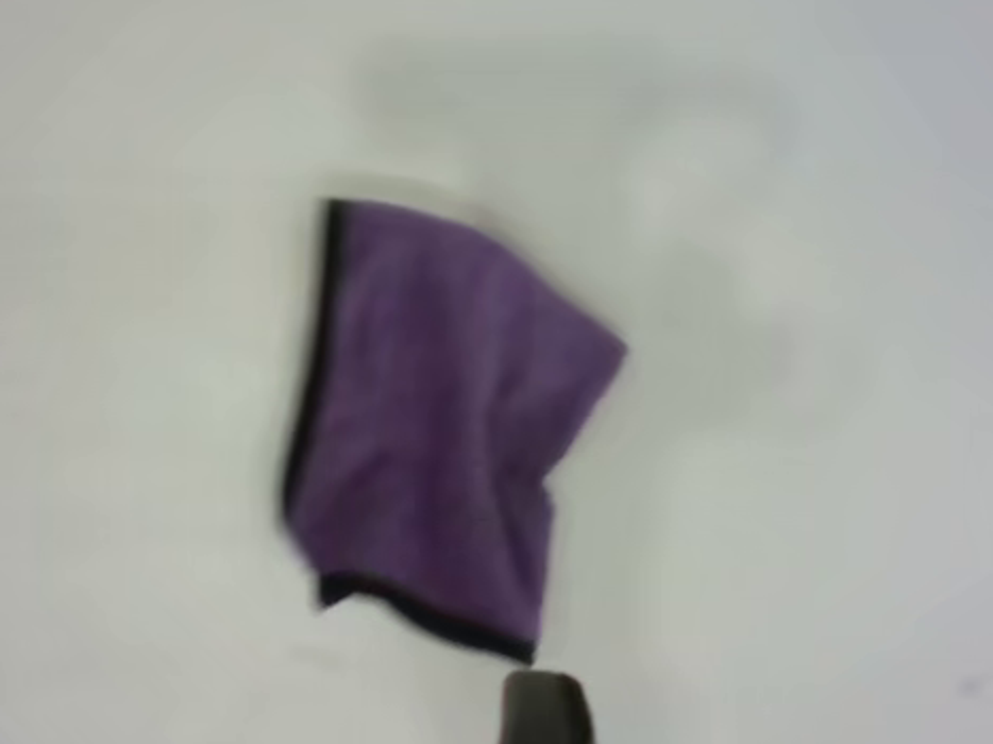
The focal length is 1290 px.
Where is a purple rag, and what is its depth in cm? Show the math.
Pixel: (456, 377)
Edges: (383, 597), (487, 238)
Apparent size = √((487 - 383)² + (597 - 238)²) = 374 px
Real size ≈ 12.0 cm
Depth = focal length · real size / apparent size = 1290 · 12.0 / 374 = 41.4 cm
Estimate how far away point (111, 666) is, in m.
0.431
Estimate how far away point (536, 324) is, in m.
0.404
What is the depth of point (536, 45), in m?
0.398
